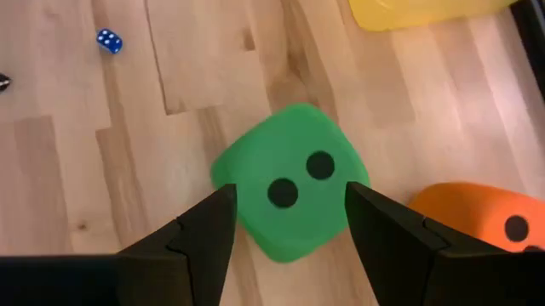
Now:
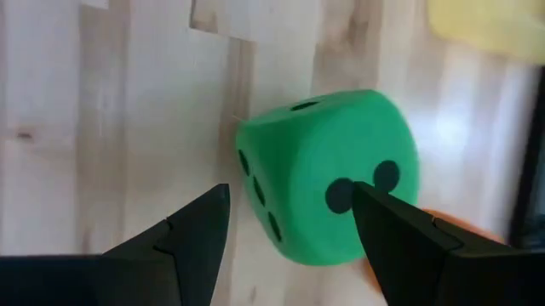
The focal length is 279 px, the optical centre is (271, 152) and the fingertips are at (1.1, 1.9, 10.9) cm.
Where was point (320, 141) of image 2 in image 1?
[249, 158]
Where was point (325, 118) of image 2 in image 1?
[249, 141]
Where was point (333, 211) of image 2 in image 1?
[280, 207]
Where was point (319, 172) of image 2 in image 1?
[256, 181]
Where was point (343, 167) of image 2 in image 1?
[277, 170]
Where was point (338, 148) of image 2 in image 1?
[266, 158]
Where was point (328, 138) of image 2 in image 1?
[254, 154]
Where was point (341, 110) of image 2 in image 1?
[261, 128]
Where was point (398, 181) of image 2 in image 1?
[334, 166]
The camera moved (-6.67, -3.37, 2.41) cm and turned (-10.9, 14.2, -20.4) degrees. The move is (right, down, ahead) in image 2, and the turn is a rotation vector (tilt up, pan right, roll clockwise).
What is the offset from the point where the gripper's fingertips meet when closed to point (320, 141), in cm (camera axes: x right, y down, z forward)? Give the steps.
Same point in image 1: (249, 158)
Lens distortion: small
Without the rotation = (249, 158) rotated by (10.9, -14.2, 20.4) degrees = (186, 83)
Disparity in x = 186 − 320 = -134 px
Pixels from centre = 186 − 271 = -85 px
Depth = (focal length × move right − pixels from centre × move ahead) ÷ disparity = (279 × (-6.67) − (-85) × 2.41) ÷ (-134) = (-1860.93 − (-204.85)) ÷ (-134) = -1656.08 ÷ (-134) = 12.4 cm
Right of the camera = (x − centre x) × depth ÷ focal length = (320 − 271) × 12.4 ÷ 279 = 2.2 cm
Down from the camera = (y − centre y) × depth ÷ focal length = (141 − 152) × 12.4 ÷ 279 = -0.5 cm
From the fingertips = (right, down, depth) − fingertips = (2.2, -0.5, 12.4) − (1.1, 1.9, 10.9) = (1.1, -2.4, 1.5) cm
Would closing now pinch that exact spot? no
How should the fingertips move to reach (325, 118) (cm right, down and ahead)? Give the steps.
Same point in image 1: (249, 141)
Lens distortion: small
Without the rotation = (249, 141) rotated by (10.9, -14.2, 20.4) degrees = (192, 65)
Disparity in x = 192 − 325 = -133 px
Pixels from centre = 192 − 271 = -79 px
Depth = (focal length × move right − pixels from centre × move ahead) ÷ disparity = (279 × (-6.67) − (-79) × 2.41) ÷ (-133) = (-1860.93 − (-190.39)) ÷ (-133) = -1670.54 ÷ (-133) = 12.6 cm
Right of the camera = (x − centre x) × depth ÷ focal length = (325 − 271) × 12.6 ÷ 279 = 2.4 cm
Down from the camera = (y − centre y) × depth ÷ focal length = (118 − 152) × 12.6 ÷ 279 = -1.5 cm
From the fingertips = (right, down, depth) − fingertips = (2.4, -1.5, 12.6) − (1.1, 1.9, 10.9) = (1.3, -3.4, 1.7) cm
Would closing now pinch that exact spot? no
